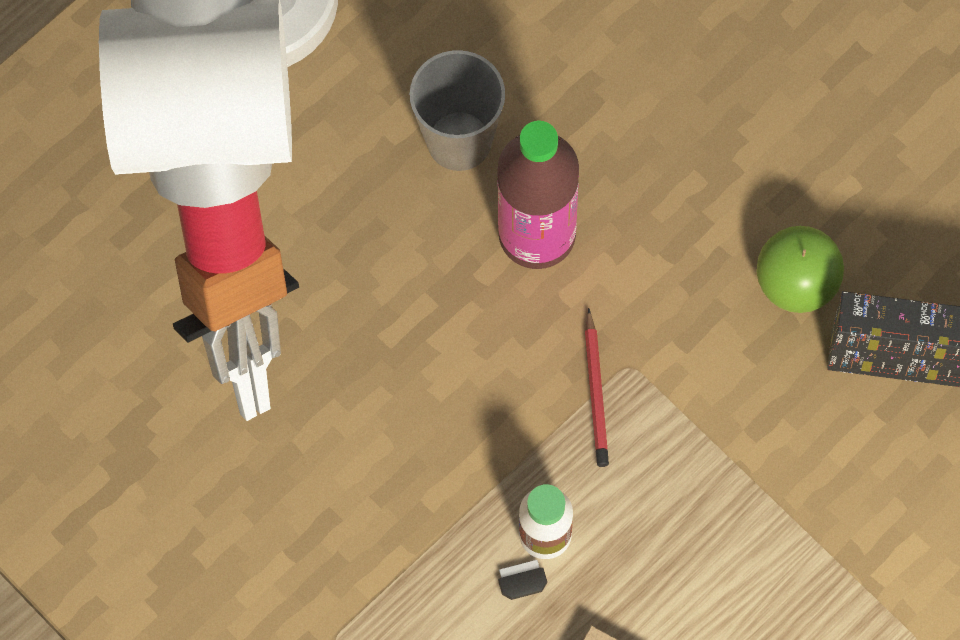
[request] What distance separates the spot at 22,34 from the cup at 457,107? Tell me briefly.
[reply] Around 1.20 m, point to point.
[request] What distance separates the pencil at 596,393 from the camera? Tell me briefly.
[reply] About 2.77 m from the camera.
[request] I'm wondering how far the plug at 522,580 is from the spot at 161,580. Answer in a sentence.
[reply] I get 0.29 m.
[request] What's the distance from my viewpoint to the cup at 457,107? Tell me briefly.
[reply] Somewhere near 2.85 m.
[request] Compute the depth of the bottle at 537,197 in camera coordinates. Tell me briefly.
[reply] Estimated at 2.67 m.
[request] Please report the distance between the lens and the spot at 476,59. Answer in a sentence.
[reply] It's about 2.77 m away.
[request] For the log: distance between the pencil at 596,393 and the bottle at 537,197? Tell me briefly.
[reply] 0.19 m
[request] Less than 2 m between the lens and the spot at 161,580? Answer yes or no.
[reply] no
